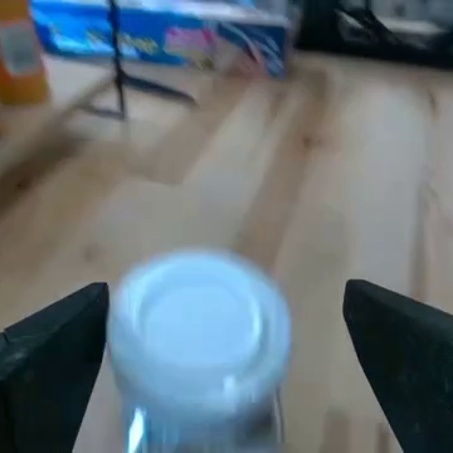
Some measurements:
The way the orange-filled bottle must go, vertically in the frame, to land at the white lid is down.
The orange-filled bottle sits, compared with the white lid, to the left in the photo.
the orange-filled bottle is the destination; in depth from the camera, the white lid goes farther
